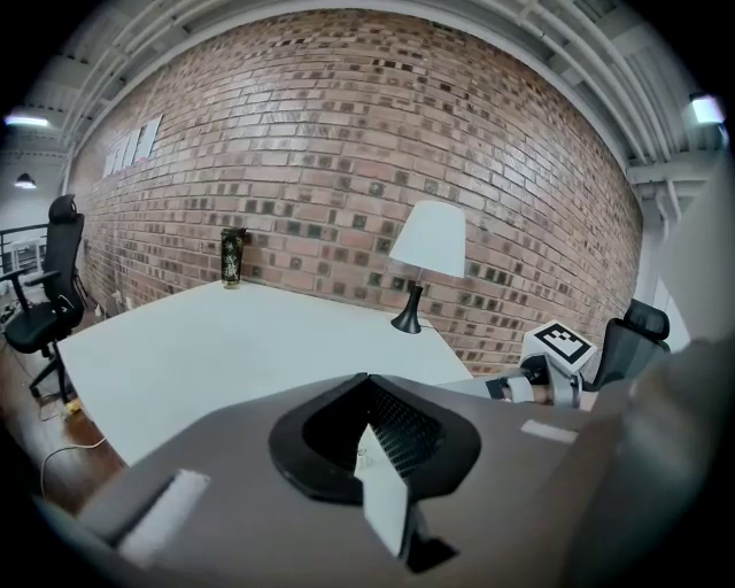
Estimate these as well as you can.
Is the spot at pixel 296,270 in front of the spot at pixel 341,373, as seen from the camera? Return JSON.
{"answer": false}

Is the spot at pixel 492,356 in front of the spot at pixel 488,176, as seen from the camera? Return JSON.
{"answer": false}

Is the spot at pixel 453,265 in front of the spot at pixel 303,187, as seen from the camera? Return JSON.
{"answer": true}

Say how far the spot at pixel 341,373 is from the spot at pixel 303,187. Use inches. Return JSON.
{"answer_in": 23.5}

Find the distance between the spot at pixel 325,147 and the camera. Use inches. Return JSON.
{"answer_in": 19.7}

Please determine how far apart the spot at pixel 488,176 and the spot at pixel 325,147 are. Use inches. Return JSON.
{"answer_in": 24.7}

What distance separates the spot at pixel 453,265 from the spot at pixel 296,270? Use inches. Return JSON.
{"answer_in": 20.2}

